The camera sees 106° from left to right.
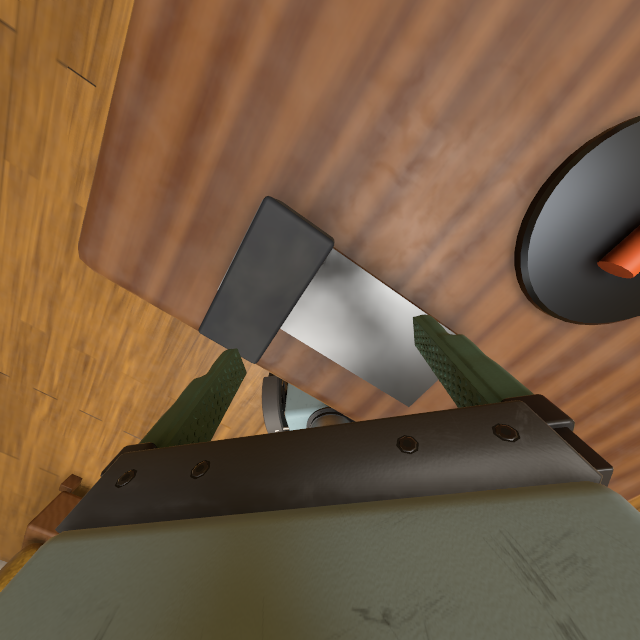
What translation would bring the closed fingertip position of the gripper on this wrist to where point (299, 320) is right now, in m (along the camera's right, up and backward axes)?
(-0.027, 0.016, -0.124)

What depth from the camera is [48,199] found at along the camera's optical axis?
3.331 ft

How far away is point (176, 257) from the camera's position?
283 mm

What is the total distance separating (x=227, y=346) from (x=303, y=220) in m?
0.12

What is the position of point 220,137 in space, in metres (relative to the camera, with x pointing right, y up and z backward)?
(-0.099, 0.181, -0.236)

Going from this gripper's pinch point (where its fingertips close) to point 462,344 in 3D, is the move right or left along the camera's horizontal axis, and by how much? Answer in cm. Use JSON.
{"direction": "right", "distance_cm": 6.0}

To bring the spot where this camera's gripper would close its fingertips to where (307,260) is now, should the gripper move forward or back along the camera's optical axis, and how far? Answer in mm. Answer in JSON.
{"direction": "forward", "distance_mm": 27}

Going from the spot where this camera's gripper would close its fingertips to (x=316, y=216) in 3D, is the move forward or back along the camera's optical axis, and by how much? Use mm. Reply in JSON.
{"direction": "forward", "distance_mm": 105}

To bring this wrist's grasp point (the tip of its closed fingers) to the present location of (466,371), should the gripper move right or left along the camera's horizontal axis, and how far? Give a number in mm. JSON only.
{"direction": "right", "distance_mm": 52}

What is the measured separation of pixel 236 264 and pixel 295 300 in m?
0.05

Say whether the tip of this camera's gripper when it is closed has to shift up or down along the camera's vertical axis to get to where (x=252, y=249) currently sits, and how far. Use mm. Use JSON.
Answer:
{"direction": "up", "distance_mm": 70}

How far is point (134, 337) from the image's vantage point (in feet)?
4.08

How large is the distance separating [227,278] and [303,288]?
0.06m

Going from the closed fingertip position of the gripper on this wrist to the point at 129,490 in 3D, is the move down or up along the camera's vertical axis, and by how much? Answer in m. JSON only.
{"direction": "down", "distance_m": 0.025}

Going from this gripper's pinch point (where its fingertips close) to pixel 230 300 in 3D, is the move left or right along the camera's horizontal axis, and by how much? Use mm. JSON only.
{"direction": "left", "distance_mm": 76}

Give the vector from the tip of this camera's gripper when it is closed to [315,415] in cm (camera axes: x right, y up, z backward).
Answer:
(-2.0, -33.7, -72.6)

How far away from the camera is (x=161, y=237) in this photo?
0.903 feet

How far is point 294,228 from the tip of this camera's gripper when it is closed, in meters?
0.09

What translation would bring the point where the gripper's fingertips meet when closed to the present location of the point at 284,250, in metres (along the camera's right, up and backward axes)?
(-0.029, 0.069, -0.025)

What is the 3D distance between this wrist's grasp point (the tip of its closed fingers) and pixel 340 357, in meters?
0.14
